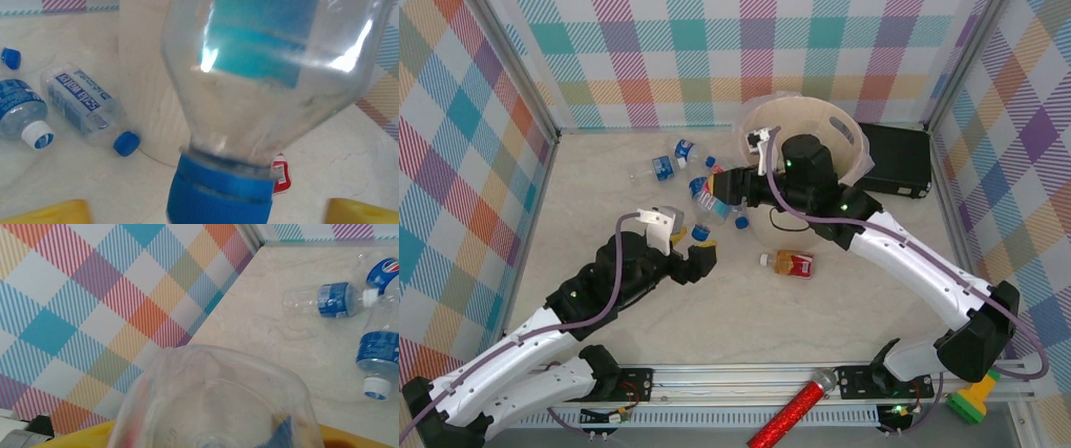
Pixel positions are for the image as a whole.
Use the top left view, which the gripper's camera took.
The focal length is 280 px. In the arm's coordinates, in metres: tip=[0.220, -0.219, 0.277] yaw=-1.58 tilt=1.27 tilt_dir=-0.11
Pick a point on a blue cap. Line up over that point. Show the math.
Blue cap: at (219, 211)
Spot straight below the gripper: (207, 214)
Error right in the picture: about -0.002 m
Error up in the picture: about -0.007 m
Picture right, in the arm's axes = (cos(yaw), sin(yaw)) = (cos(-1.58), sin(-1.58)) = (-0.009, -1.000)
Picture up, in the arm's axes = (-sin(yaw), cos(yaw)) = (1.000, -0.009)
Move = error right * picture right + error up * picture up = -0.002 * (-0.009, -1.000) + (-0.007) * (1.000, -0.009) = (-0.007, 0.002) m
New position = tip + move = (0.220, -0.219) + (-0.007, 0.002) = (0.213, -0.217) m
Length of the move = sqrt((-0.007)^2 + 0.002^2) = 0.007 m
Lined up already (within 0.02 m)? 0.007 < 0.02, so yes
